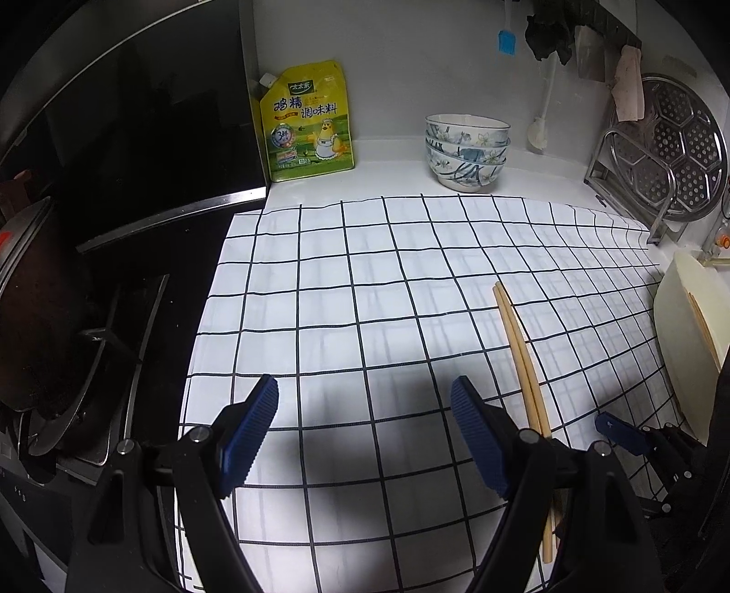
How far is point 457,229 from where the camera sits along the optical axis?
29.3cm

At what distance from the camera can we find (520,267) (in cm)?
26.3

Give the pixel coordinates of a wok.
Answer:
[41, 319]

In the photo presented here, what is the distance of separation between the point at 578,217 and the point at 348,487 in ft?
1.431

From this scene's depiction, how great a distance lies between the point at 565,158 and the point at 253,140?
1.963ft

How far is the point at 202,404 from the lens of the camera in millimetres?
162

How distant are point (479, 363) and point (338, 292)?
0.423 feet

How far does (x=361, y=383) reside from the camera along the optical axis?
0.186 m

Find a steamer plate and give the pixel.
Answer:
[685, 150]

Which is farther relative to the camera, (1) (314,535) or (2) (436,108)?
(2) (436,108)

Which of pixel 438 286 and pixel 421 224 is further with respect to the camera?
pixel 421 224

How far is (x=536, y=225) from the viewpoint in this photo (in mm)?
308

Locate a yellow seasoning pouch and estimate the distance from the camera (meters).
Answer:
[306,120], 0.339 meters

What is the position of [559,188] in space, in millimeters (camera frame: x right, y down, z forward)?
(378, -214, 418)

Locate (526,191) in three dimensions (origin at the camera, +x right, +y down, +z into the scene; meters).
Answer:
(0.266, -0.175, 0.385)

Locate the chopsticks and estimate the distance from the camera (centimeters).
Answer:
(519,347), 20.0 centimeters

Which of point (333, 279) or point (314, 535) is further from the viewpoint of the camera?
point (333, 279)

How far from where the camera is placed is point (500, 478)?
6.0 centimetres

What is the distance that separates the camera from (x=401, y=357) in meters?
0.199

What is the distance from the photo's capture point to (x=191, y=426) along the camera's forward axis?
14.9 centimetres

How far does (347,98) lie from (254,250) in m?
0.261
